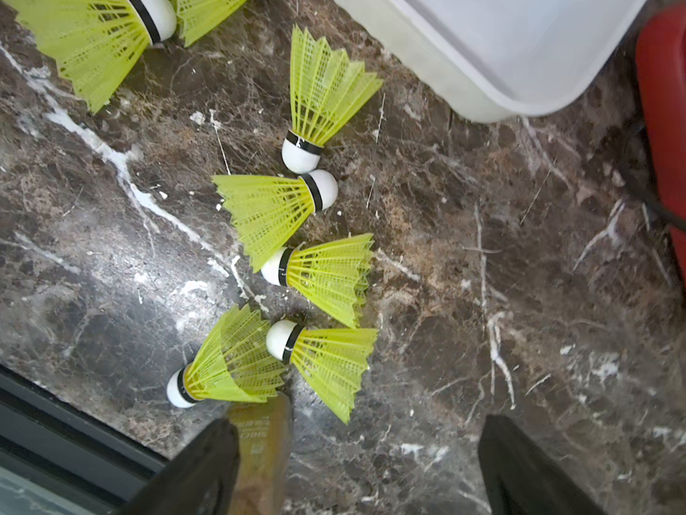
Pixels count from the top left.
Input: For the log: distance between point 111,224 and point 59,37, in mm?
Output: 108
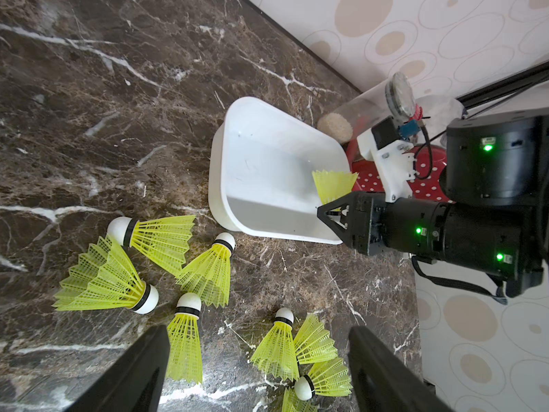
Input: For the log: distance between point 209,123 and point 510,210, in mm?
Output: 319
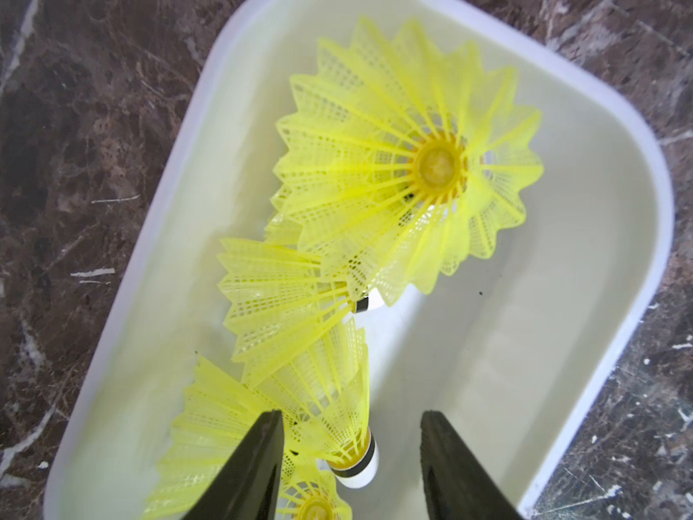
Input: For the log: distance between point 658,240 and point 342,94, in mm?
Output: 112
